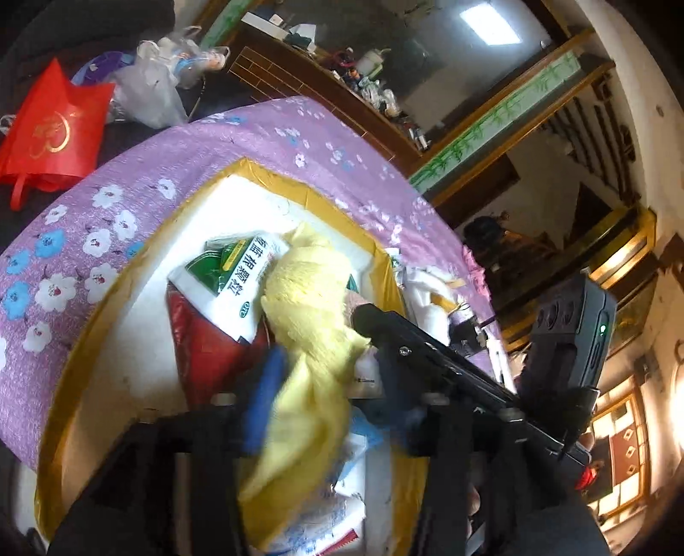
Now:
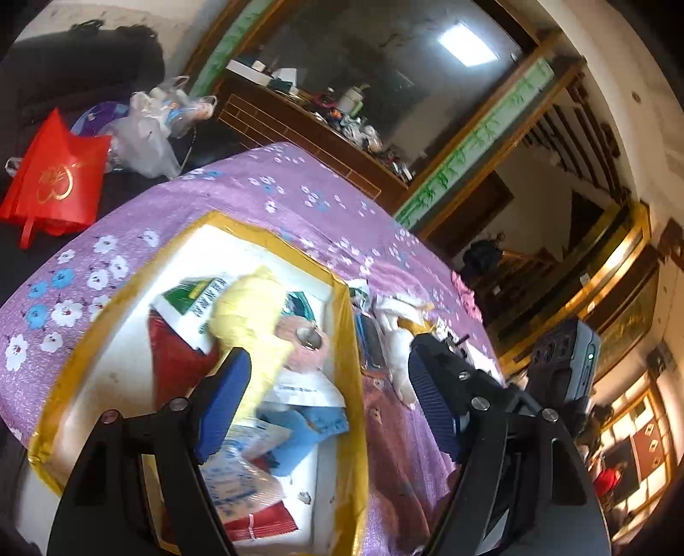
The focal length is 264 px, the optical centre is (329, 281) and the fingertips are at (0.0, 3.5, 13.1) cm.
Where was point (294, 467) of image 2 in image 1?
[351, 467]
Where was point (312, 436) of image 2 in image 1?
[370, 432]
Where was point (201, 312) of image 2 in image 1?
[241, 288]
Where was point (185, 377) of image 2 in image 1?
[224, 378]
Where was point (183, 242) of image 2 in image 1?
[208, 194]
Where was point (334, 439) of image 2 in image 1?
[390, 434]
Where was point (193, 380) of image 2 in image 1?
[233, 378]
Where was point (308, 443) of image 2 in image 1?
[366, 440]
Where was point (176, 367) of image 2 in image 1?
[210, 363]
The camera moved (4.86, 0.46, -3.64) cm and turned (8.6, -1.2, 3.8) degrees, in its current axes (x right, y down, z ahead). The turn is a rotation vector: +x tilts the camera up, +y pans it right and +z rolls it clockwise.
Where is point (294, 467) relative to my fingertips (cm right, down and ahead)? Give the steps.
In image 1: (351, 467)
Lens distortion: too large to triangulate
Depth ~ 14.7 cm
Right of the camera ~ -2.4 cm
Down from the camera ~ 12.8 cm
Offset = (right, down, depth) - fingertips = (-2.4, 12.8, 14.7) - (0.0, 3.5, 13.1) = (-2.4, 9.3, 1.6) cm
Would closing now pinch that exact spot? no
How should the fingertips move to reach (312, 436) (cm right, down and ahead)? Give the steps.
In image 1: (370, 432)
Lens distortion: too large to triangulate
Depth ~ 15.8 cm
Right of the camera ~ -1.2 cm
Down from the camera ~ 10.6 cm
Offset = (right, down, depth) - fingertips = (-1.2, 10.6, 15.8) - (0.0, 3.5, 13.1) = (-1.2, 7.1, 2.7) cm
Would closing now pinch that exact spot? no
